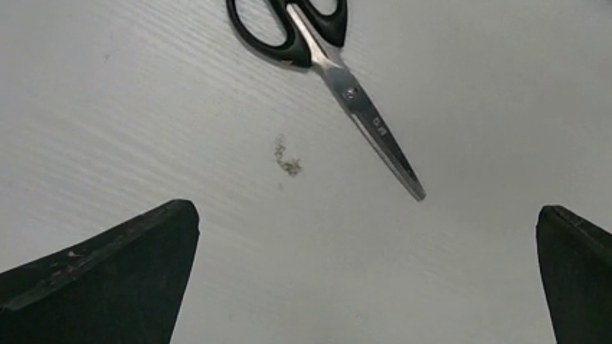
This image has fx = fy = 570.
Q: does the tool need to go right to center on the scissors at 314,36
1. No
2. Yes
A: 1
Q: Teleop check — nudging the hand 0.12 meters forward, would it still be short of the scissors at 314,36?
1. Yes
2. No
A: 1
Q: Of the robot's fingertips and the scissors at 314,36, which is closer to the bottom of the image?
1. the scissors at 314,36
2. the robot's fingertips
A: 2
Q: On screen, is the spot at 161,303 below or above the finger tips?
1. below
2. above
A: 1
